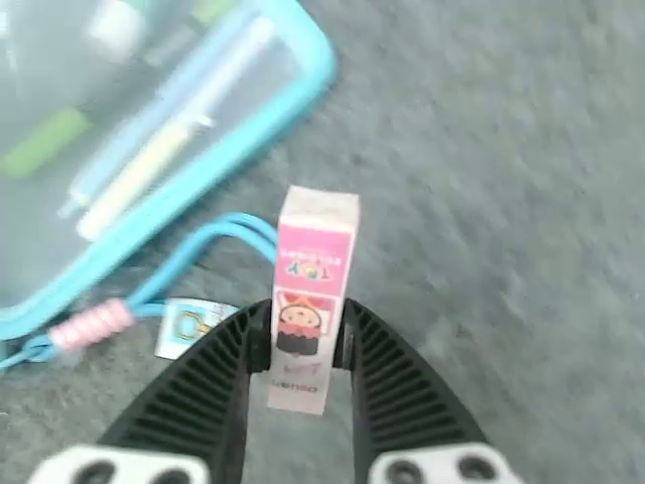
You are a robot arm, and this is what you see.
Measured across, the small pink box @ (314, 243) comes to 2 centimeters.
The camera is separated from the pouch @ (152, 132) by 22 centimeters.
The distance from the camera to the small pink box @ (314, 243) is 10 centimeters.
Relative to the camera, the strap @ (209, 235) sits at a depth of 22 centimeters.
